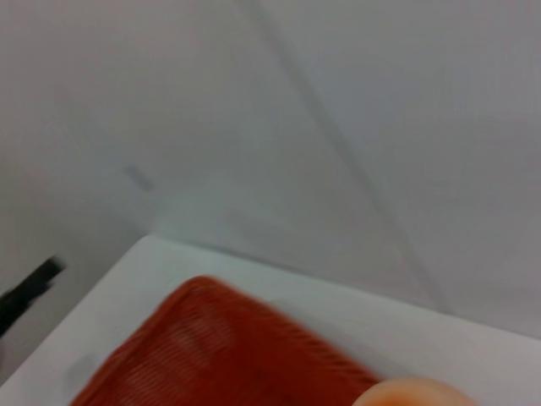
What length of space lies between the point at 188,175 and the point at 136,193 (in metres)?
0.191

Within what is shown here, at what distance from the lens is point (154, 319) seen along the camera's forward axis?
1.744 ft

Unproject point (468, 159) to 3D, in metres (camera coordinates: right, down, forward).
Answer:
(0.125, -0.029, 0.335)

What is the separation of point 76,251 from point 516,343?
40.82 inches

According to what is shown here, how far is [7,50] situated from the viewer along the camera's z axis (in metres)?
0.645

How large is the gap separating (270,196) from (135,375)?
22.7 centimetres

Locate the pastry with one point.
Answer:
(418, 394)

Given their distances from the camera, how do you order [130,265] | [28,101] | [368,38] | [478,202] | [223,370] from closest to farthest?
1. [368,38]
2. [478,202]
3. [223,370]
4. [28,101]
5. [130,265]

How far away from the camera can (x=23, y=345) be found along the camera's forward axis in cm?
118.3

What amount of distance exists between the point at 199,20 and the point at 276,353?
1.043 feet

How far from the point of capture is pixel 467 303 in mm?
482

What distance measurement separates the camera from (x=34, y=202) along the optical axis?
3.809 ft

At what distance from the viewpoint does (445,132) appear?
0.321m

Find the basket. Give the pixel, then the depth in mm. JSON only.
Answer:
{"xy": [220, 351], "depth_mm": 576}

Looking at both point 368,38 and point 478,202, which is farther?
point 478,202

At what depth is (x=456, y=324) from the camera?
20.50 inches

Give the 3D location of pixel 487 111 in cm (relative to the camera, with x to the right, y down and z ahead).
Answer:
(11.8, -5.2, 29.0)

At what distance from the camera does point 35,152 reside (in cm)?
92.1

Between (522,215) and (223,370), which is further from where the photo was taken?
(223,370)
